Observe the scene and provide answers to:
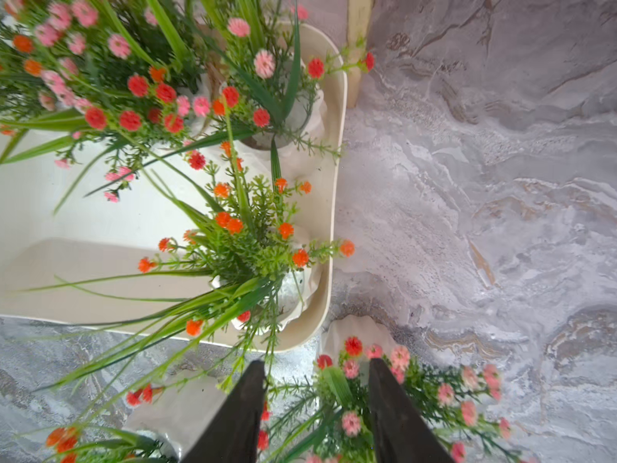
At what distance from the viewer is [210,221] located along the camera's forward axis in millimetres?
149

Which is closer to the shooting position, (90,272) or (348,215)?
(348,215)

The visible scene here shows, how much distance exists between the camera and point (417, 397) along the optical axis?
0.15 meters

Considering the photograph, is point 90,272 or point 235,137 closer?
point 235,137

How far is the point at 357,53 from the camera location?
0.544ft

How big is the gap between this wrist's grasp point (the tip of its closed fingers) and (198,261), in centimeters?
10.4

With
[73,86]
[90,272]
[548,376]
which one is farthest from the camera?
[90,272]

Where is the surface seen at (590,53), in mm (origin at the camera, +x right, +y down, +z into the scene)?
(285, -168, 252)

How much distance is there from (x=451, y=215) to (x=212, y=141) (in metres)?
0.24

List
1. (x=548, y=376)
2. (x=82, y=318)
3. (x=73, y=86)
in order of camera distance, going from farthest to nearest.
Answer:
(x=548, y=376) > (x=82, y=318) > (x=73, y=86)

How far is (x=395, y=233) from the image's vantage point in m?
0.28

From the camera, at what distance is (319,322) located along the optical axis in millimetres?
211

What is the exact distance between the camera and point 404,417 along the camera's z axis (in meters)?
0.07

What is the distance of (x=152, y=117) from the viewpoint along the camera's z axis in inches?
5.99

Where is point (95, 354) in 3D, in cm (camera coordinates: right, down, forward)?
(-25.8, 13.8, 32.2)

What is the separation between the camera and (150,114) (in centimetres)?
15.2

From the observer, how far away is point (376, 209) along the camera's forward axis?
0.920 feet

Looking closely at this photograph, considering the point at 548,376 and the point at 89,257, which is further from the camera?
the point at 89,257

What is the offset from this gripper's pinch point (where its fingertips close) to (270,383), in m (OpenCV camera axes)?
(-0.042, 0.096, 0.173)

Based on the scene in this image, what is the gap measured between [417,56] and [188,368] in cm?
41.4

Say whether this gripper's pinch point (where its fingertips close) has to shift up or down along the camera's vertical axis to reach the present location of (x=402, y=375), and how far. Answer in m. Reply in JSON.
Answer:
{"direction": "down", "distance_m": 0.024}

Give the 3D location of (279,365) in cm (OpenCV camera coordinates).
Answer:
(-3.2, 14.2, 29.8)

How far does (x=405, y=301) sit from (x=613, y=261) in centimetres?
21.0

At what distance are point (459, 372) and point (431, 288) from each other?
0.14 meters

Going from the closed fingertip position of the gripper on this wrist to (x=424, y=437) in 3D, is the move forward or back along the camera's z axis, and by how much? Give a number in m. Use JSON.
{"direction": "back", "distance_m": 0.032}

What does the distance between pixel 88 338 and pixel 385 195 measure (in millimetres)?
386

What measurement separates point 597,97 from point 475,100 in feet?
0.39
